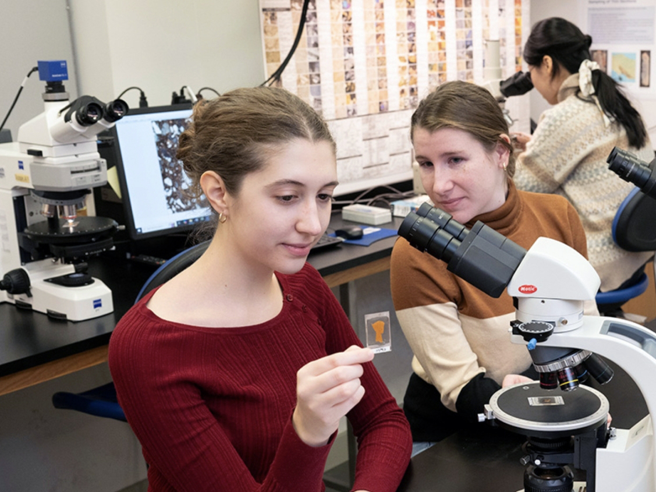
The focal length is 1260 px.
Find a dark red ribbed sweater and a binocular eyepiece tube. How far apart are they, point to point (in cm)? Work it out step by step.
Dark red ribbed sweater: at (245, 411), depth: about 193.3 cm
Binocular eyepiece tube: at (464, 248), depth: about 176.0 cm
Offset in the image plane: about 41.3 cm
Depth offset = 193.3 - 176.0 = 17.3 cm
Total distance = sqrt(offset in the image plane^2 + depth offset^2) = sqrt(41.3^2 + 17.3^2) = 44.8 cm
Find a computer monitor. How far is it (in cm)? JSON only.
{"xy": [153, 172], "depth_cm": 310.3}
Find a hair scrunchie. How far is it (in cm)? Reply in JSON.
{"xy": [590, 86], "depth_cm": 351.4}
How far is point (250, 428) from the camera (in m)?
1.934
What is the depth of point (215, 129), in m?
1.960
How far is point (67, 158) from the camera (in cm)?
274.2
